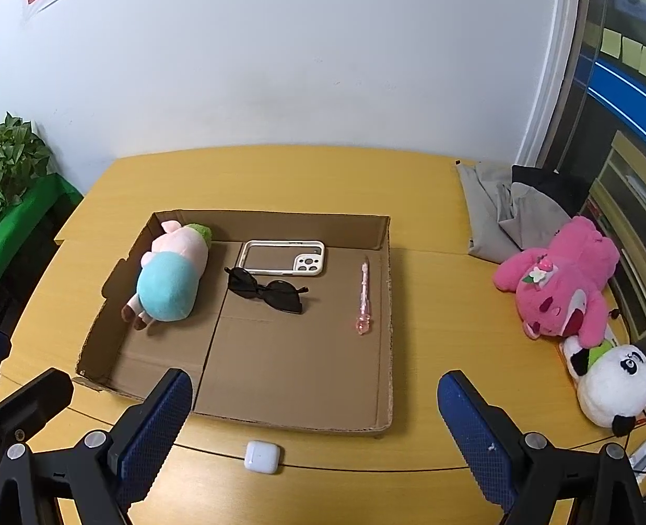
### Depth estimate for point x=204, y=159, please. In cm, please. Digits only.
86.0

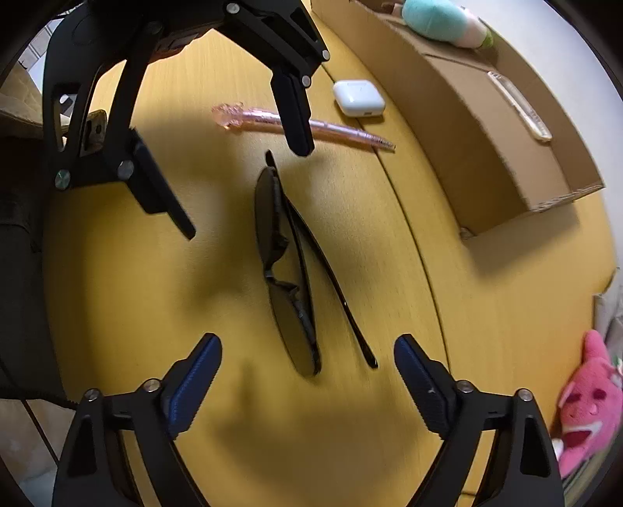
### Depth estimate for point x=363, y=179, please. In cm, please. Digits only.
16.6

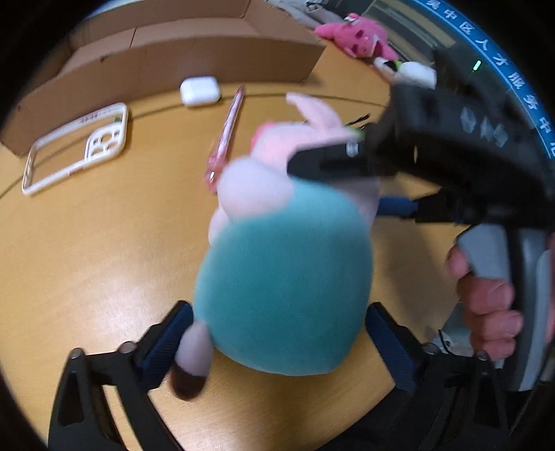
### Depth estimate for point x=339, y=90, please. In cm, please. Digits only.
27.9

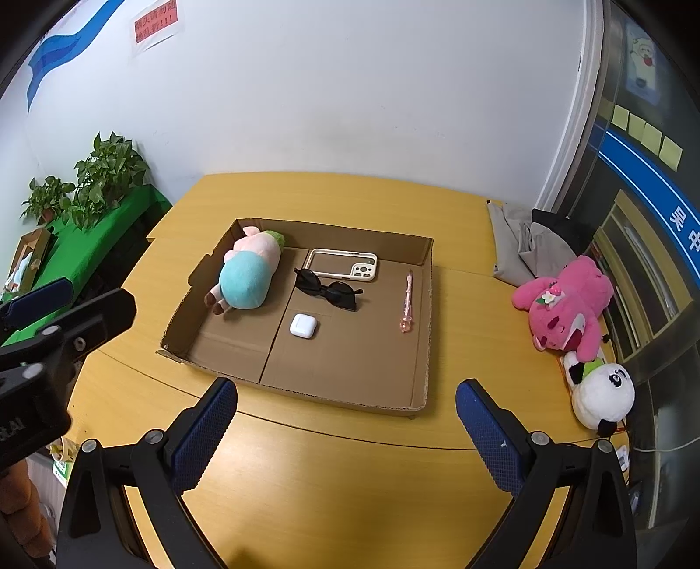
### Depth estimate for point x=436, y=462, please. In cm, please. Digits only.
35.4

